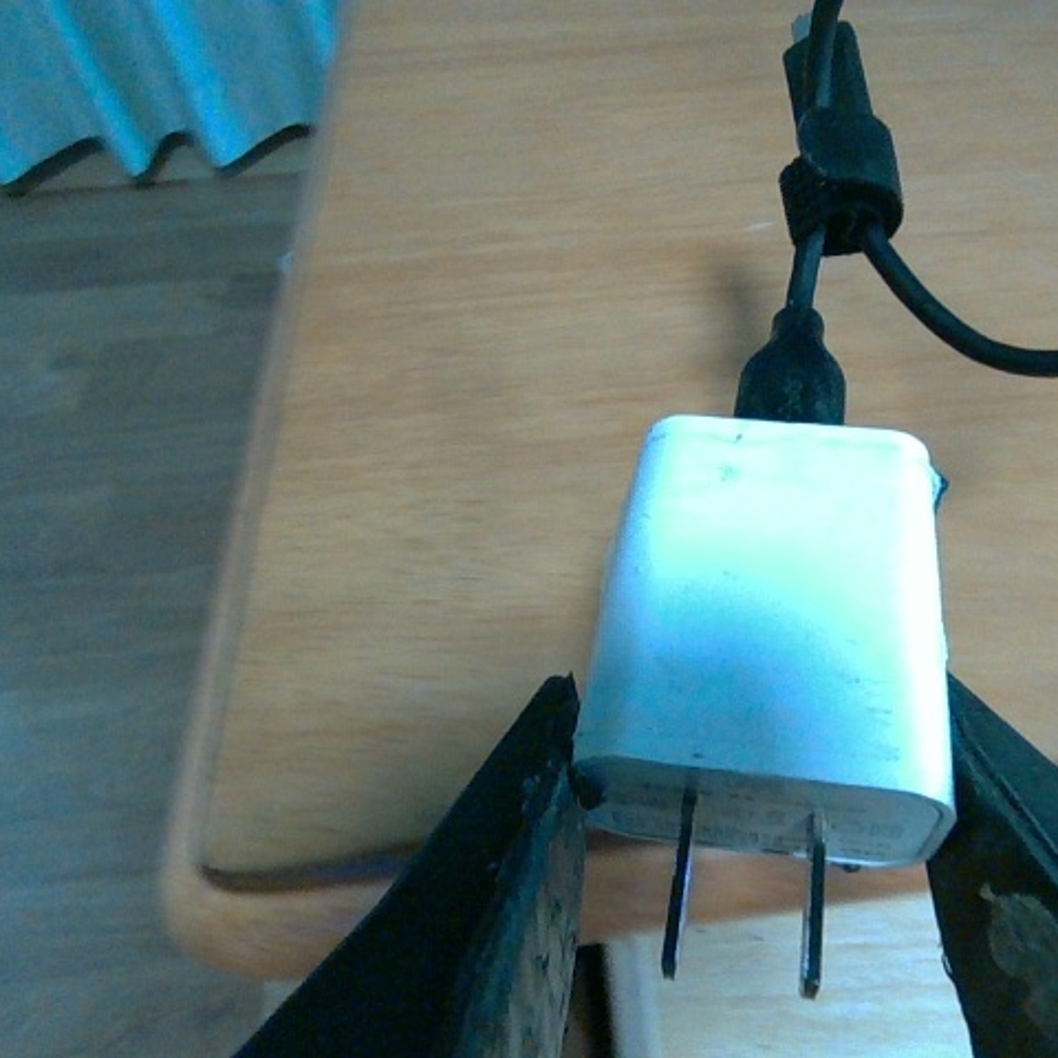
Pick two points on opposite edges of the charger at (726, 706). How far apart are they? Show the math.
Real size: about 3.4 cm
Opposite edges: (583, 706), (946, 706)
Size in the image = 946 - 583 = 363 px
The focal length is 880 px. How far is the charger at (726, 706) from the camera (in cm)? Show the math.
Distance from the camera = focal length * real size / size in the image = 880 * 3.4 / 363 = 8.2 cm
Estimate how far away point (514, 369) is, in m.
0.203
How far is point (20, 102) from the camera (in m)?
1.070
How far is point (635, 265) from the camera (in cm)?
23.1
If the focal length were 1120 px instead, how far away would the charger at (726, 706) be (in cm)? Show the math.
Distance from the camera = focal length * real size / size in the image = 1120 * 3.4 / 363 = 10.5 cm
